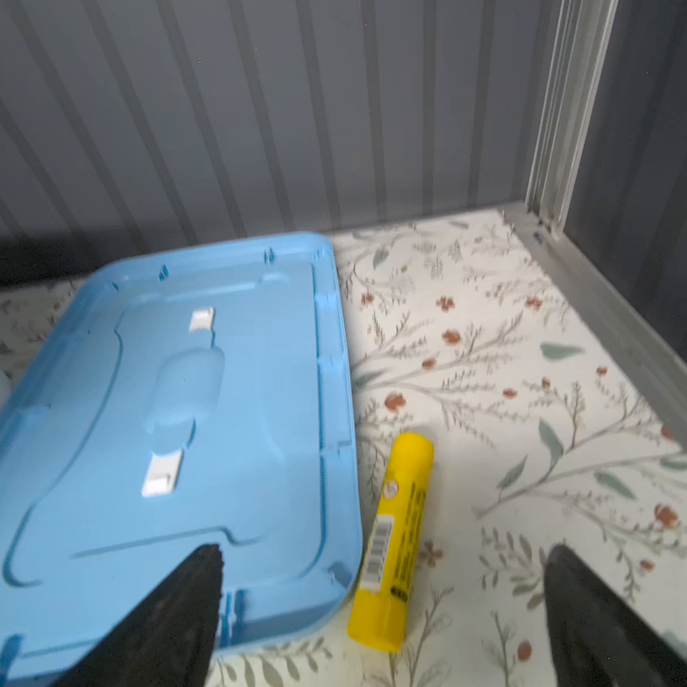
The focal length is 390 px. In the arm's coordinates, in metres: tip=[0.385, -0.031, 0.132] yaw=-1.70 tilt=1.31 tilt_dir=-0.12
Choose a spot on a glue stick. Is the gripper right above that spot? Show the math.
Glue stick: pixel (394, 540)
Going straight down, the gripper lands at: (394, 677)
Offset right in the image: about 0.002 m
Offset up in the image: about 0.045 m
Image right, in the arm's axes = (cos(yaw), sin(yaw)) = (cos(-1.70), sin(-1.70)) = (-0.129, -0.992)
Image up, in the arm's axes = (-sin(yaw), cos(yaw)) = (0.992, -0.129)
Move = offset right * image right + offset up * image up = 0.002 * (-0.129, -0.992) + 0.045 * (0.992, -0.129) = (0.044, -0.008) m
New position = tip + move = (0.385, -0.031) + (0.044, -0.008) = (0.429, -0.039) m
Length of the move = sqrt(0.044^2 + (-0.008)^2) = 0.045 m
Lined up (within 0.02 m)? 0.045 >= 0.02, so no
